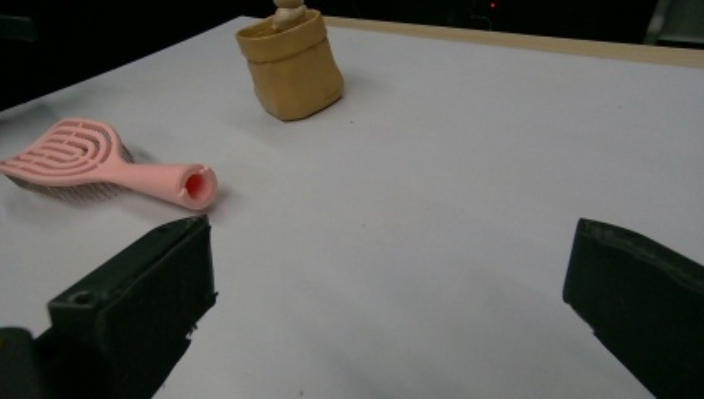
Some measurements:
Suppose the image were accidentally flipped top-to-bottom. On which side of centre would the pink plastic vented hairbrush then be, right or left?
=> left
If the gripper is at the image centre, which way, left or right, must it move in the image to reach the pink plastic vented hairbrush?
=> left
